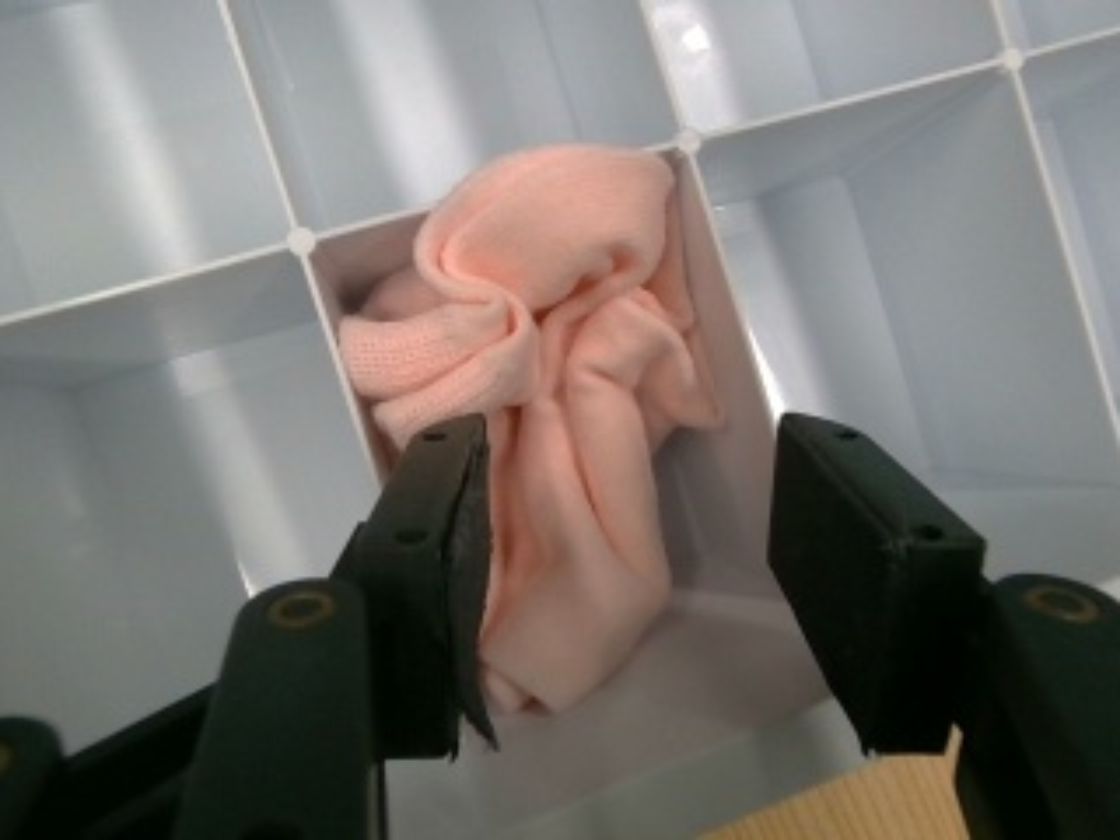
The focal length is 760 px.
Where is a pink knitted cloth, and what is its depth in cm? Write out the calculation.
Position in the image: (530, 323)
Edge pixels: (469, 181), (657, 610)
Size in the image = sqrt((657 - 469)^2 + (610 - 181)^2) = 468 px
Actual size ≈ 7.0 cm
Distance = focal length * actual size / size in the image = 760 * 7.0 / 468 = 11.4 cm
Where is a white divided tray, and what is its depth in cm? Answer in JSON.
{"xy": [995, 183], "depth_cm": 13.5}
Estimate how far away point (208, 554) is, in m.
0.151
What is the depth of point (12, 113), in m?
0.147
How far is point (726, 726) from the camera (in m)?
0.092
